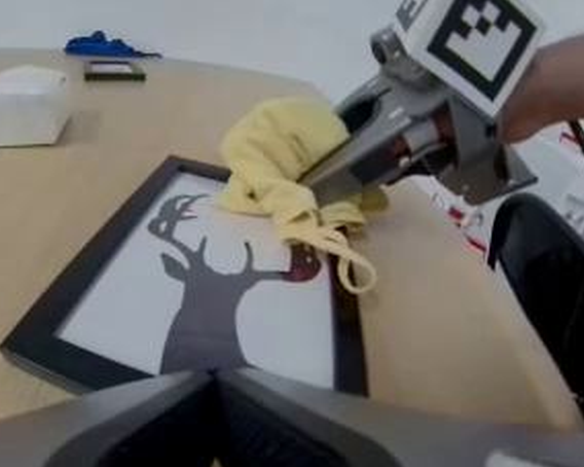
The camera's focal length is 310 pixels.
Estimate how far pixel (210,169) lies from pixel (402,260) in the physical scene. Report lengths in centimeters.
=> Somewhere around 17.3 cm.
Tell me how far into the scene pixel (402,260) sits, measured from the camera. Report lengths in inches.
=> 9.9 in, roughly.
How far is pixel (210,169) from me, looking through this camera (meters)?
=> 0.255 m from the camera.
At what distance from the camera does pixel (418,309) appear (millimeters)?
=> It's 209 mm away.
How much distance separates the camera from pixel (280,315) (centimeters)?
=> Depth: 15.9 cm.
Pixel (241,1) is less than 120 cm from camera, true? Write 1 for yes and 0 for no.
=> 1
